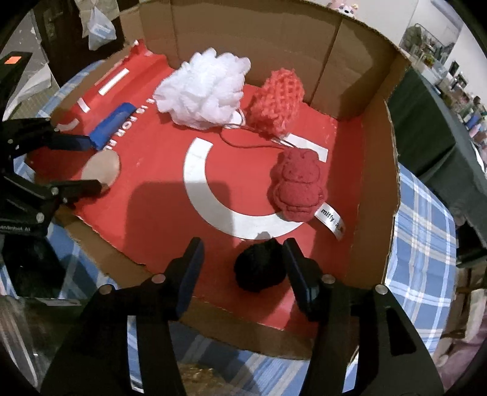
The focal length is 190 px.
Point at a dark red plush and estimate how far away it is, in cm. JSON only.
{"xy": [298, 193], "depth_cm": 13.9}
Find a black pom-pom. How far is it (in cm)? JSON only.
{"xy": [259, 268], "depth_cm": 11.7}
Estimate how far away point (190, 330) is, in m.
0.117
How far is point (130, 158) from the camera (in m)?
0.173
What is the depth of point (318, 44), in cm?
14.2
